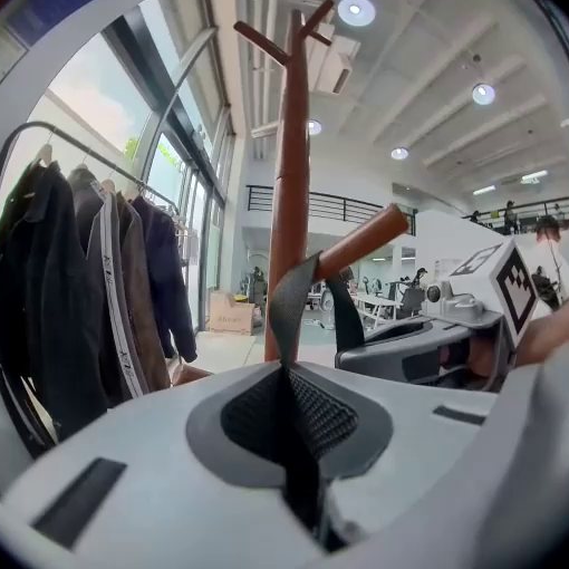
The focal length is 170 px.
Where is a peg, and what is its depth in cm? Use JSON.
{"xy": [366, 238], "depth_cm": 9.2}
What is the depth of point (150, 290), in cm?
54.3
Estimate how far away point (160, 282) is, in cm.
59.1
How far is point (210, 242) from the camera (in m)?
3.015
